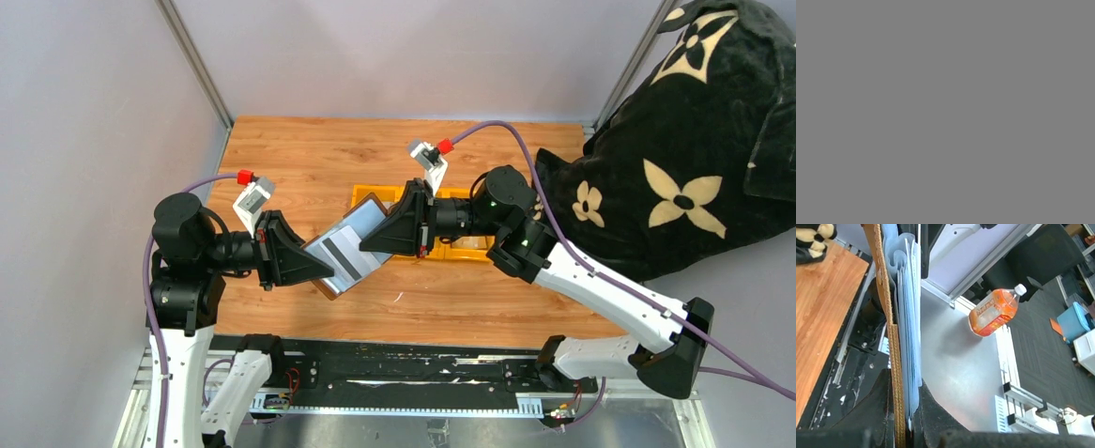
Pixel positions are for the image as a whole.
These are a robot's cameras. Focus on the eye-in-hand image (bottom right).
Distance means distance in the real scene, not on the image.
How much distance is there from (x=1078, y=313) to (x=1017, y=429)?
3.688m

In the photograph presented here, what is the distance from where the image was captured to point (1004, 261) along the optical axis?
2.832 m

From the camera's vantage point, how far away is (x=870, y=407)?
0.303 ft

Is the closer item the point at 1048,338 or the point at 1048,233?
the point at 1048,233

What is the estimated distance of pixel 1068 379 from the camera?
341.6cm

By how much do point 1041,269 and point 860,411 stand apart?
8.787ft

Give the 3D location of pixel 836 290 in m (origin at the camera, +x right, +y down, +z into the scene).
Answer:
(-0.266, -0.111, 0.674)

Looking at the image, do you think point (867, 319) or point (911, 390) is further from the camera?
point (867, 319)

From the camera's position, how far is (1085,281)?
193.62 inches

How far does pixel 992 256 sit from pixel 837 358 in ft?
1.850

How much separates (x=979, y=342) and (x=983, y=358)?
0.060m

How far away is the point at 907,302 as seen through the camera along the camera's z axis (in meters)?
0.107

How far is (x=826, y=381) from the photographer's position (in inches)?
20.78

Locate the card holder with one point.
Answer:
(877, 260)

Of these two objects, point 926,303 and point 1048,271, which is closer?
point 926,303

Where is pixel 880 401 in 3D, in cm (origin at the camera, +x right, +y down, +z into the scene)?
(-2.3, 2.3, 9.8)

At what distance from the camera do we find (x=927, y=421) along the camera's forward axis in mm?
83

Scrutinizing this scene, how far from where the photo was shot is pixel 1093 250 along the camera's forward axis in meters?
5.259
